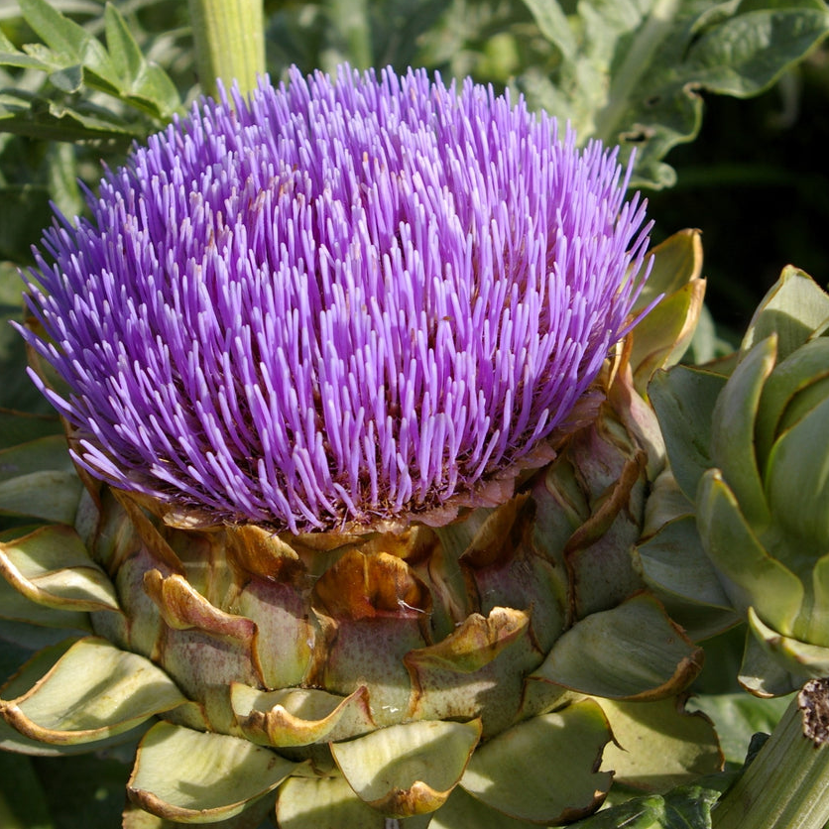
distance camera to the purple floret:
0.310 m
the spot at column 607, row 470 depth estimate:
0.325 m
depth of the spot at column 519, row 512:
0.318 m
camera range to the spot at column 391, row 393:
0.314 m
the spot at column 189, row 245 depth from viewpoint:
0.320 m
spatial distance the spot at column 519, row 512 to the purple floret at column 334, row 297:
0.047 m
